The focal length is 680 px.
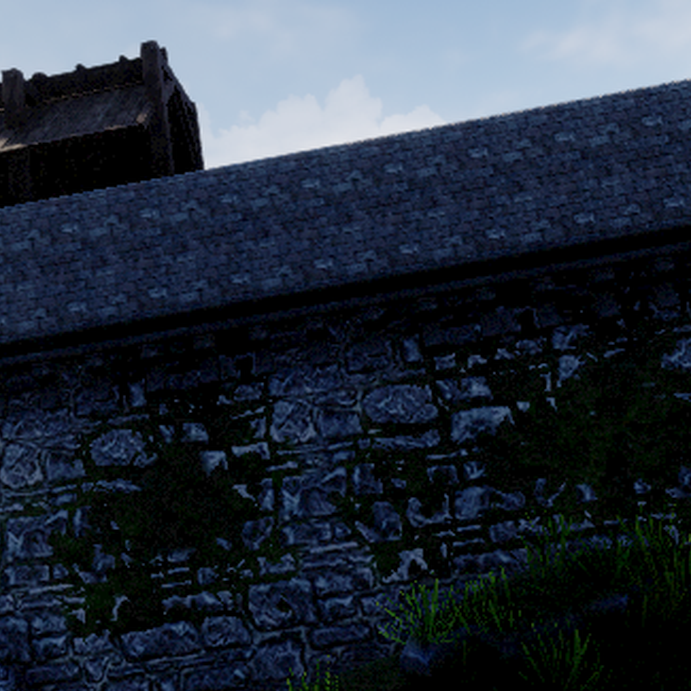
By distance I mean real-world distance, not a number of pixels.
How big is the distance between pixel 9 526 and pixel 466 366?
8598 millimetres

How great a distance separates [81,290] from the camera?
39.5 feet

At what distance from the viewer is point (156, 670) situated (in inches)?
466

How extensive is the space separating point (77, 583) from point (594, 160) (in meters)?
11.6

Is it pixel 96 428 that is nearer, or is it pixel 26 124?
pixel 96 428

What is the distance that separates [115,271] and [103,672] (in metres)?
6.88

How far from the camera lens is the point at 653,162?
11.6 meters

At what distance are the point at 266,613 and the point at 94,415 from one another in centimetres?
458

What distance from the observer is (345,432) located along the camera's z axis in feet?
39.4

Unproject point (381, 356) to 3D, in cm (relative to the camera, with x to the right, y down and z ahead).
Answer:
(61, 15, 1210)

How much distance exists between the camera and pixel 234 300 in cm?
1179

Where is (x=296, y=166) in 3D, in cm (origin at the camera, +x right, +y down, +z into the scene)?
(-90, -325, 1202)

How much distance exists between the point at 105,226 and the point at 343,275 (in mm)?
4470

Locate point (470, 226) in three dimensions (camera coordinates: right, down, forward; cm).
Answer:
(215, -209, 1172)

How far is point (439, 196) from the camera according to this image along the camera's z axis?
465 inches

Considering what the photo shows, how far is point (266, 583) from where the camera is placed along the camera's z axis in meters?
11.9

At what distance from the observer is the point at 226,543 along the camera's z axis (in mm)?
11954

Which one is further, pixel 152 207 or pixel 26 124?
pixel 26 124

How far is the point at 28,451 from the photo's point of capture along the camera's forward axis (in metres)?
12.3

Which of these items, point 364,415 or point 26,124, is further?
point 26,124

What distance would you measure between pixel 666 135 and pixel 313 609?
33.0 feet
